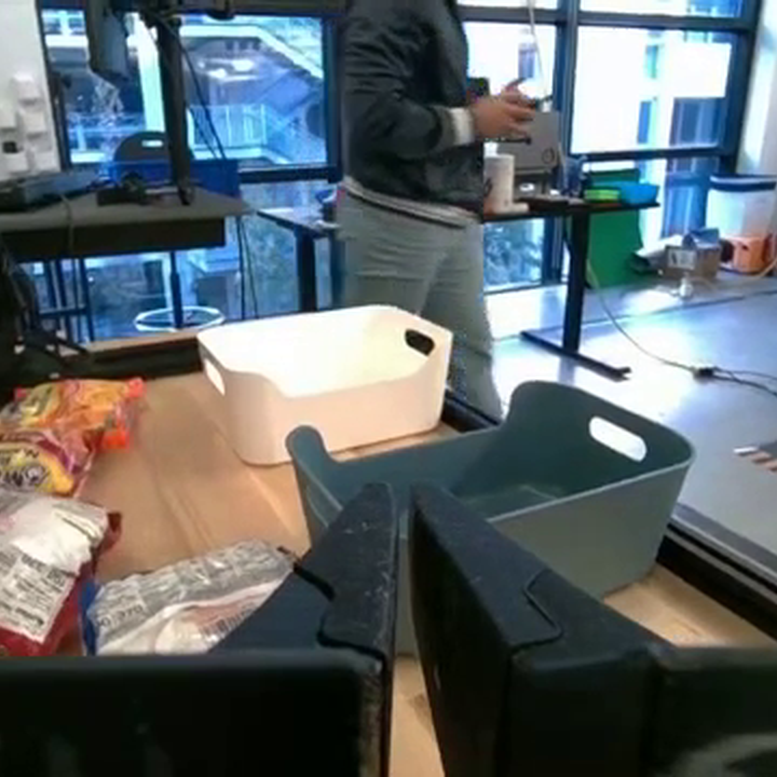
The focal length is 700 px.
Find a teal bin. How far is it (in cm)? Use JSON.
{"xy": [575, 510], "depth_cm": 33.4}
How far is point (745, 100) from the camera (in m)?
4.65
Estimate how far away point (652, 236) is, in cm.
483.9
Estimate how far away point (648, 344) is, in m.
3.50
